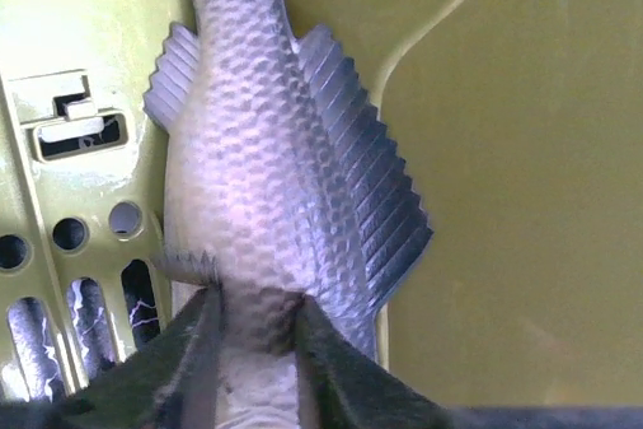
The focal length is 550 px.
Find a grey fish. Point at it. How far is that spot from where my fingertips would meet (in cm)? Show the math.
Where the fingertips would meet: pixel (257, 303), depth: about 14.9 cm
Grey fish: pixel (295, 222), depth: about 12.8 cm
Ahead = object depth - fingertip depth = 12.8 - 14.9 = -2.1 cm
Right of the fingertips: about 0.9 cm
Down from the fingertips: about -2.2 cm
Distance = sqrt(ahead^2 + right^2 + down^2) = sqrt((-2.1)^2 + 0.9^2 + (-2.2)^2) = 3.2 cm
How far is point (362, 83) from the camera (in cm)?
13.8
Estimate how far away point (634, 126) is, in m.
0.099
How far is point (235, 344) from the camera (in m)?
0.135
